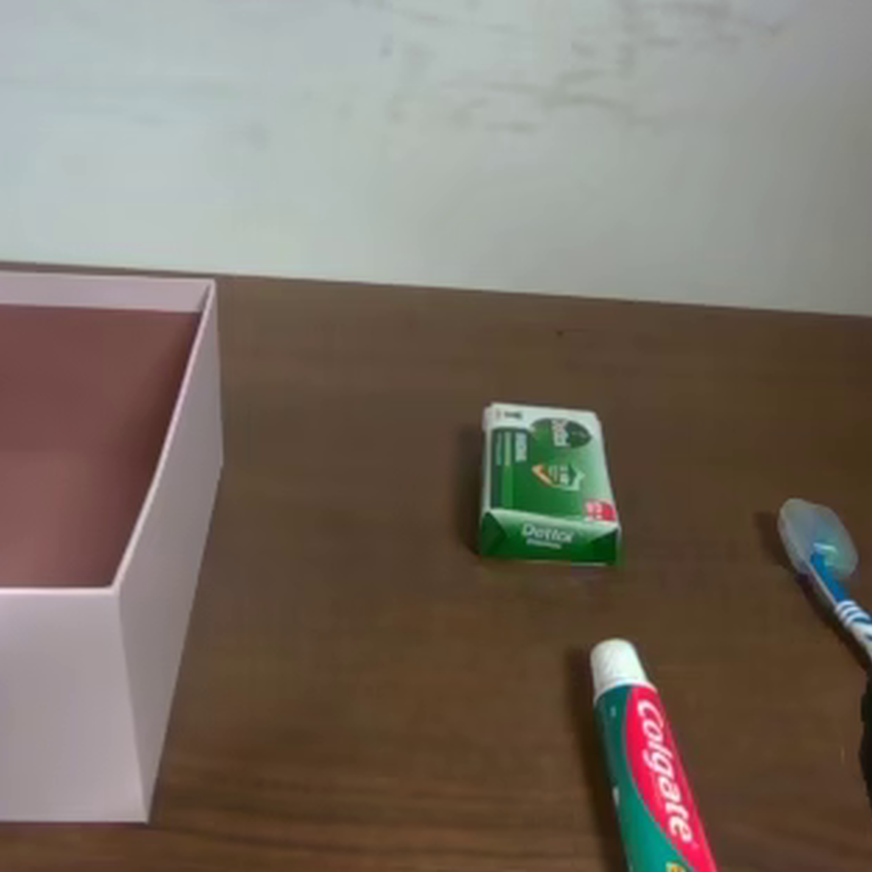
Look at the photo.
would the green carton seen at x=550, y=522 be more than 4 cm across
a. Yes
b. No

a. Yes

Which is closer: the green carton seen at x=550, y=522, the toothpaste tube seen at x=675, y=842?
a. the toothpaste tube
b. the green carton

a. the toothpaste tube

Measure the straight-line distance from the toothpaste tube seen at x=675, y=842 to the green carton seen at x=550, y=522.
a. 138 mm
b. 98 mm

a. 138 mm

